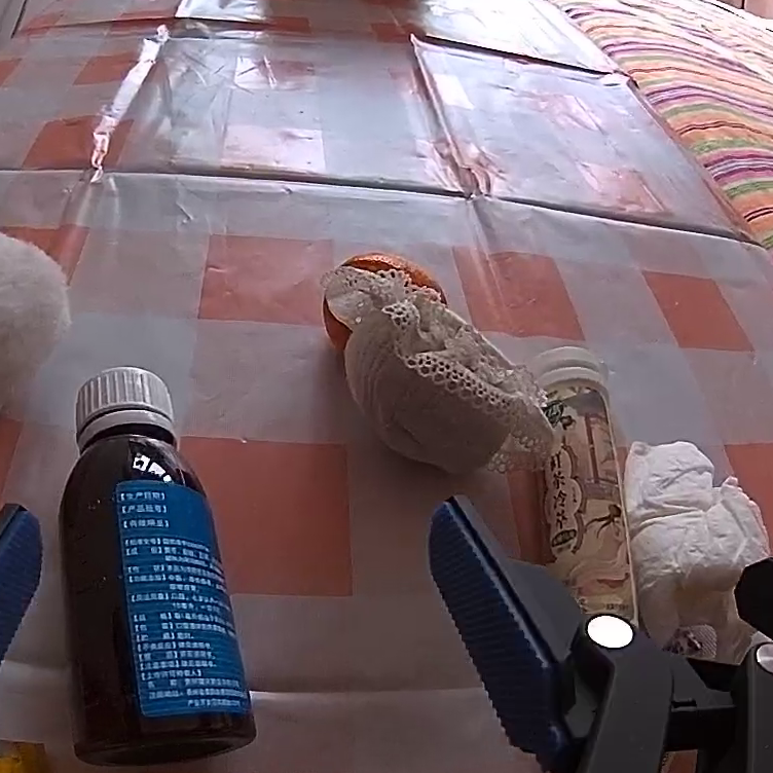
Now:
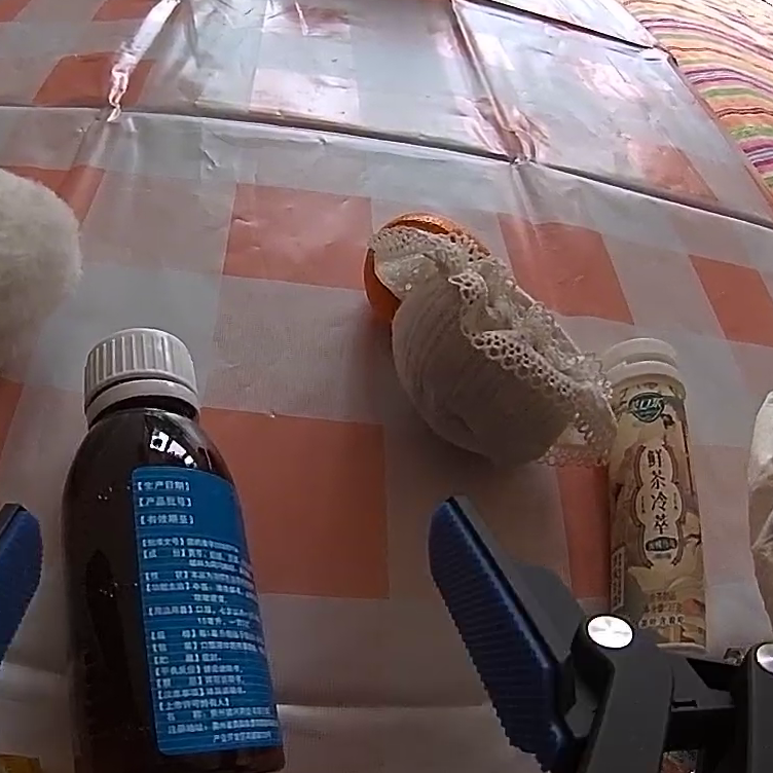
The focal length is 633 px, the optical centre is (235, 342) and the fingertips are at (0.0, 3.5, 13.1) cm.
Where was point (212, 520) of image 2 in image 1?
[185, 524]
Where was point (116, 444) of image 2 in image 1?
[103, 466]
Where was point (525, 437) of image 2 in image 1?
[469, 446]
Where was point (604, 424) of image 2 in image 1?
[541, 430]
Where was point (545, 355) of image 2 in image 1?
[476, 370]
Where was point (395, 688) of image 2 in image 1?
[361, 674]
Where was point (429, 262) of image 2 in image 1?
[366, 296]
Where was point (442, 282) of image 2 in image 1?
[380, 312]
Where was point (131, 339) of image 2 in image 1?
[114, 376]
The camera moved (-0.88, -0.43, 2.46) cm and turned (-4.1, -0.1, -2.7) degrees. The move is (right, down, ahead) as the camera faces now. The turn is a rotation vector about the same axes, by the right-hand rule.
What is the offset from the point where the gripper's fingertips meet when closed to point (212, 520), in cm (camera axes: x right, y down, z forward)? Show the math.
In image 1: (185, 524)
Lens distortion: small
Corrected for the turn = (185, 524) rotated by (4.1, 0.1, 2.7) degrees = (180, 473)
Disparity in y = 473 - 520 = -47 px
Pixels from centre = 473 - 342 = 131 px
Depth = (focal length * move down - pixels from centre * move ahead) / disparity = (633 * (-0.43) - 131 * 2.46) / (-47) = (-272.19 - 322.26) / (-47) = -594.45 / (-47) = 12.6 cm
Right of the camera ~ -0.5 cm
Down from the camera ~ 3.7 cm
Offset = (right, down, depth) - fingertips = (-0.5, 3.7, 12.6) - (0.0, 3.5, 13.1) = (-0.5, 0.2, -0.5) cm
Between the fingers? yes
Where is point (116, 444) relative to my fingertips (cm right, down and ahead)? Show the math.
In image 1: (103, 466)
Lens distortion: small
Corrected for the turn = (103, 466) rotated by (4.1, 0.1, 2.7) degrees = (101, 413)
Disparity in y = 413 - 444 = -31 px
Pixels from centre = 413 - 342 = 71 px
Depth = (focal length * move down - pixels from centre * move ahead) / disparity = (633 * (-0.43) - 71 * 2.46) / (-31) = (-272.19 - 174.66) / (-31) = -446.85 / (-31) = 14.4 cm
Right of the camera = (x - centre x) * depth / focal length = (116 - 235) * 14.4 / 633 = -2.7 cm
Down from the camera = (y - centre y) * depth / focal length = (444 - 342) * 14.4 / 633 = 2.3 cm
Offset = (right, down, depth) - fingertips = (-2.7, 2.3, 14.4) - (0.0, 3.5, 13.1) = (-2.7, -1.2, 1.3) cm
Between the fingers? no
